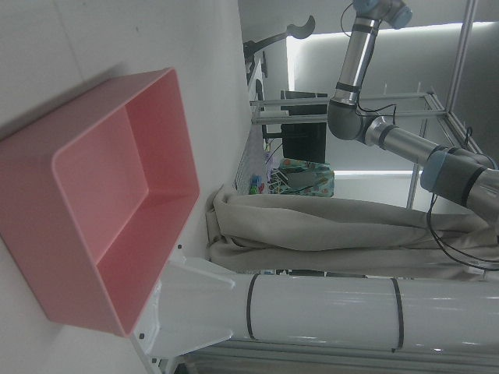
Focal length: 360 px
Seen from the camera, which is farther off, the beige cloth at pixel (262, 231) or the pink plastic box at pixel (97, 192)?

The beige cloth.

